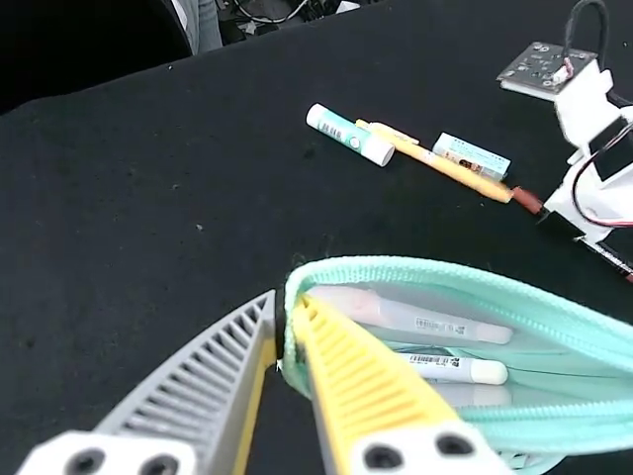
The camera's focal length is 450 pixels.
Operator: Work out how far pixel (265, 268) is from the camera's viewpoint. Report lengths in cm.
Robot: 30.3
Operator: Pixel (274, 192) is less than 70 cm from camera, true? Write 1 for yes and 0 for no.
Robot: 1
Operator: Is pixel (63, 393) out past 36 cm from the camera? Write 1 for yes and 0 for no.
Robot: 0
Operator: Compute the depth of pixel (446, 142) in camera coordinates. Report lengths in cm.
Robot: 32.3
